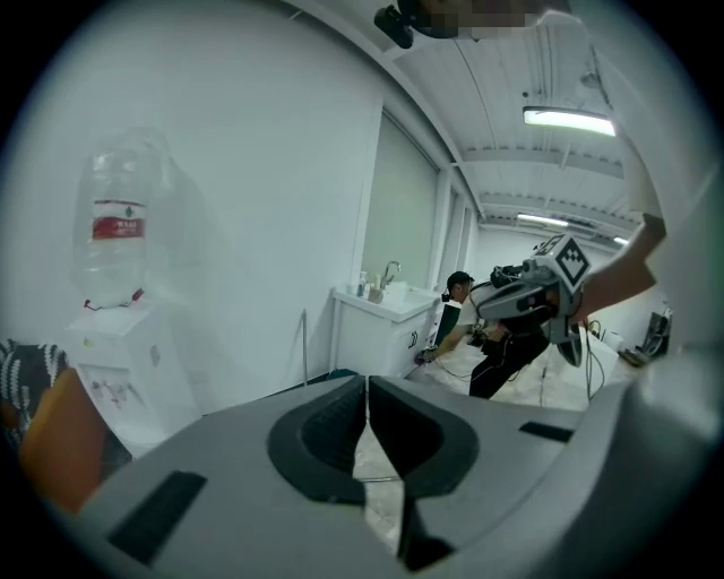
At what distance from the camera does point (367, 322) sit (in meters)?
1.022

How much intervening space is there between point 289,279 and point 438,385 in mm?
1570

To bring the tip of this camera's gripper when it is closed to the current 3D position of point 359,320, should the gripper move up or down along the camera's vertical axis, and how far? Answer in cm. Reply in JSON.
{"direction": "down", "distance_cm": 15.0}

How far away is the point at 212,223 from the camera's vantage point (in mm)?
579

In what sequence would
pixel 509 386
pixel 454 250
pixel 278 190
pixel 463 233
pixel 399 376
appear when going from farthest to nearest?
pixel 463 233 → pixel 454 250 → pixel 509 386 → pixel 399 376 → pixel 278 190

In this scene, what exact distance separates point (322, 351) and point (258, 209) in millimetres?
1017

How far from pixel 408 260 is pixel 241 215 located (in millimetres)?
1866

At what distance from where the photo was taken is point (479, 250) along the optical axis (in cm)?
444.7

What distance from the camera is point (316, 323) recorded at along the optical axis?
1.121 m

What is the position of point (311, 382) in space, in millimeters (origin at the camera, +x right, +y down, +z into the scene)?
(-419, 738, 1201)

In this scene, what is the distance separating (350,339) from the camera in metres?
1.129

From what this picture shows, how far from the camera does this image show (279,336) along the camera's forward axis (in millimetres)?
951

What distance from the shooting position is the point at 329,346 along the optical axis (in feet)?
4.115

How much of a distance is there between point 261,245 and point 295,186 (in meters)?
0.376

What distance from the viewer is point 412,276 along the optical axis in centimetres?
230.8

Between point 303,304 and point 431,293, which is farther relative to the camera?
point 431,293

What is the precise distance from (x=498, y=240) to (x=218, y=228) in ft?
18.990

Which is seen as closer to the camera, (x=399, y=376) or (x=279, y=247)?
(x=279, y=247)

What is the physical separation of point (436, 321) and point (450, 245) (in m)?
2.391

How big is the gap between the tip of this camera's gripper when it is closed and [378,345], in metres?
0.916

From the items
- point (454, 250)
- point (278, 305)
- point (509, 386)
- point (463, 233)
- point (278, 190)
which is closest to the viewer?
point (278, 190)

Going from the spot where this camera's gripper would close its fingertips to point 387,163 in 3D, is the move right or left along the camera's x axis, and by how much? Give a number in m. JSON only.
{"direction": "right", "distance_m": 0.212}

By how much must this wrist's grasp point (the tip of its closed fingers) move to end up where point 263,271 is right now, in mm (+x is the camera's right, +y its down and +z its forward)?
(-539, -139, 696)

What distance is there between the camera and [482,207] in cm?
359.6

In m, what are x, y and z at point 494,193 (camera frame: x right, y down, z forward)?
(3.006, -2.201, 3.103)

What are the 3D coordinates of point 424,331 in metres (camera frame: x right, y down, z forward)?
(0.484, 0.356, 1.328)

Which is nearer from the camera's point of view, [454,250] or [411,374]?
[411,374]
